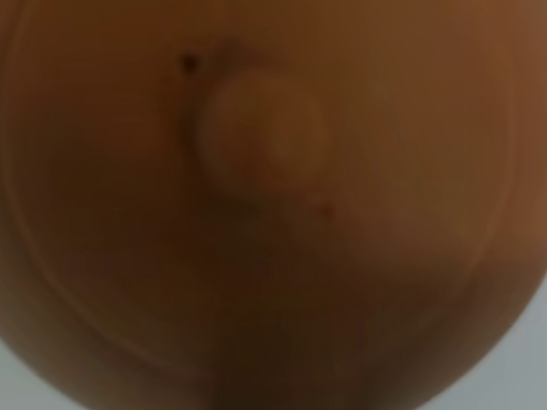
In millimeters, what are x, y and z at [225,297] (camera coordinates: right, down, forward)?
(-6, 11, 112)

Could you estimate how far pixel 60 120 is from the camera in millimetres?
108

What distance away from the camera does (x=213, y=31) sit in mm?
108

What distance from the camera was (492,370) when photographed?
1.793 feet

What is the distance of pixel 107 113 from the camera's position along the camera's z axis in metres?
0.108

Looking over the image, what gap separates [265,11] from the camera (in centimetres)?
10.8

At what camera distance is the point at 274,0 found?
0.108 m

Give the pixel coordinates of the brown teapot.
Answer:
(257, 147)

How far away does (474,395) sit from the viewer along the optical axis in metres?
0.557

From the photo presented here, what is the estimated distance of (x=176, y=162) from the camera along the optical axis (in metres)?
0.109
